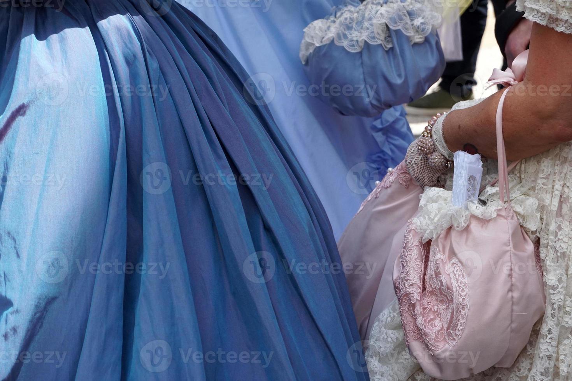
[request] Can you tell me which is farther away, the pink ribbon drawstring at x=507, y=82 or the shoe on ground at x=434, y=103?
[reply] shoe on ground
